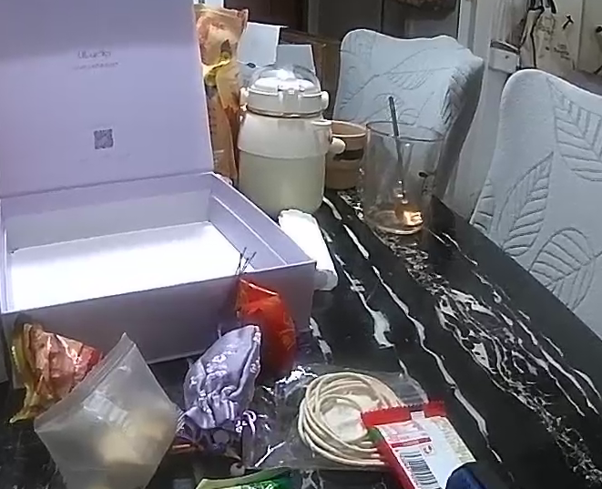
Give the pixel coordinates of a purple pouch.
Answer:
[222,385]

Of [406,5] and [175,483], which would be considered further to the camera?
[406,5]

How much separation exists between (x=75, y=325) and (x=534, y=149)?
0.56 meters

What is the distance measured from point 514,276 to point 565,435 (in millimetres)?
235

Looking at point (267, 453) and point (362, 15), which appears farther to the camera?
point (362, 15)

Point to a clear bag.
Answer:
(107, 435)

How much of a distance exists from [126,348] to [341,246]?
1.053 ft

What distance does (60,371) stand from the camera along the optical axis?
27.6 centimetres

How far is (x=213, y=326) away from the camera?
37.9 centimetres

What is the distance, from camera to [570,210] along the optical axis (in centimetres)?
58.9

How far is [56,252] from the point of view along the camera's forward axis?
49.6 centimetres

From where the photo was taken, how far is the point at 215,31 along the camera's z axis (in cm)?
57.6

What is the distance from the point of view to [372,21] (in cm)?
333.2

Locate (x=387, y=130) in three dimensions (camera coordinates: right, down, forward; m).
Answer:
(0.099, -0.128, 0.619)

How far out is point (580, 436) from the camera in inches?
13.15

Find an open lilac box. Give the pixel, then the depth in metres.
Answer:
[120, 249], 0.512 metres

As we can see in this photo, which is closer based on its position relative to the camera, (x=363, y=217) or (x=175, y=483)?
(x=175, y=483)

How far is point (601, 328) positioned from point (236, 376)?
1.379 feet

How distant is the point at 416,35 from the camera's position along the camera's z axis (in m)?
2.55

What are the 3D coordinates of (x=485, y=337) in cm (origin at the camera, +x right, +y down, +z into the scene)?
(15.3, 7.2, 43.8)
